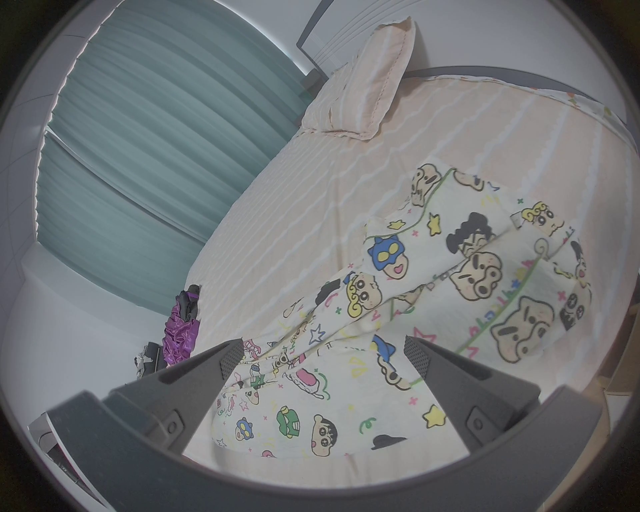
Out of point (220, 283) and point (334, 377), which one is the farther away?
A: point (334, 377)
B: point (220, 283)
B
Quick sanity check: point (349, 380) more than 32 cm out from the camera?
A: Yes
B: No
B
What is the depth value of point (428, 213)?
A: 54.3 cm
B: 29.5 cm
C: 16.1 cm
C
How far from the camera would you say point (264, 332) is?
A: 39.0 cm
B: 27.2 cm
B
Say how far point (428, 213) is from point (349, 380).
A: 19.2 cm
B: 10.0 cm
A
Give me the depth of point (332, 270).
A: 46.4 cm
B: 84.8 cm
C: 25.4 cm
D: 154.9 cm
C
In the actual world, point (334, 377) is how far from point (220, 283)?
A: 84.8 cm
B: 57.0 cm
B
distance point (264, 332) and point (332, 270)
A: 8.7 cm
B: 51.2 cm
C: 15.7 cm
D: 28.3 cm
C
